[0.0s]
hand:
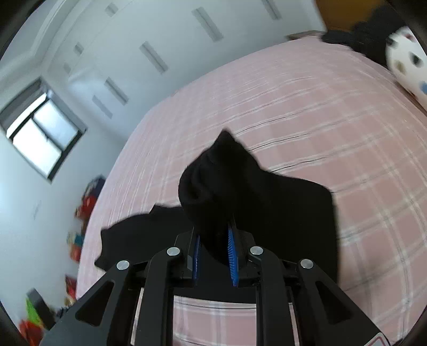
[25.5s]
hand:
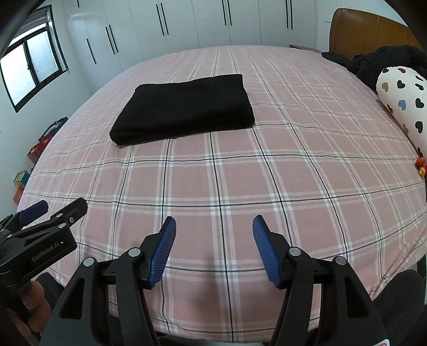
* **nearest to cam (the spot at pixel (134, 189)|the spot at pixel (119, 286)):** the spot at pixel (119, 286)
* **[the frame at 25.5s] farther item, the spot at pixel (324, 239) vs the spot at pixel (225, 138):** the spot at pixel (225, 138)
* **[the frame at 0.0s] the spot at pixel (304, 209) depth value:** 22.5 centimetres
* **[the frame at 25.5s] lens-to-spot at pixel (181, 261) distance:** 17.2 centimetres
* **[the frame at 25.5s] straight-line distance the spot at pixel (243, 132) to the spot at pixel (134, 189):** 22.1 centimetres
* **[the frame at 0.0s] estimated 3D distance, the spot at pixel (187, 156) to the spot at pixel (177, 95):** 84.6 centimetres
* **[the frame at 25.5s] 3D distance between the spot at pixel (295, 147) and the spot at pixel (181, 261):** 25.6 centimetres
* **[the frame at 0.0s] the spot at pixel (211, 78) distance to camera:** 96.6 centimetres
